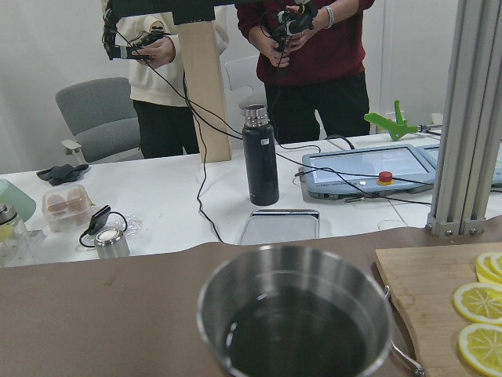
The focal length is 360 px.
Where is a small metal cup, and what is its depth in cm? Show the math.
Position in the image: (110, 243)
Edges: (95, 245), (125, 241)
Size in pixels = sqrt((125 - 95)**2 + (245 - 241)**2) = 30 px
Actual size ~ 5.5 cm
Depth = focal length * actual size / size in pixels = 360 * 5.5 / 30 = 66.0 cm
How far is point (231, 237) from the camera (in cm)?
75.1
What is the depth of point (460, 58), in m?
0.404
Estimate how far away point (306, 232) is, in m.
0.679
